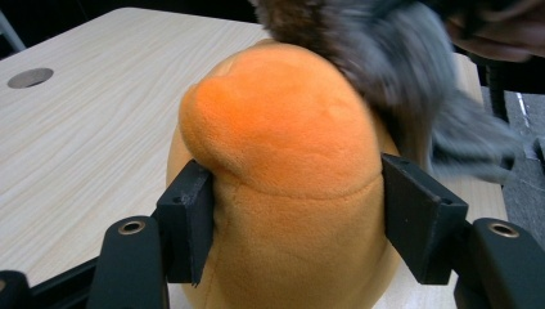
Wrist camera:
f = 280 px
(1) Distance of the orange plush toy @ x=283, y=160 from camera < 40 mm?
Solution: No.
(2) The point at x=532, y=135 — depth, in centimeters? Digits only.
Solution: 117.3
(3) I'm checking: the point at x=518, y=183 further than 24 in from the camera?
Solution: Yes.
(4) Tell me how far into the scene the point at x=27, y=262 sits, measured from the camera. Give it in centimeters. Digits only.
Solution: 18.2
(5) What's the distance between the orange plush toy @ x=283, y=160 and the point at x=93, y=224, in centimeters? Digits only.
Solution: 18.8
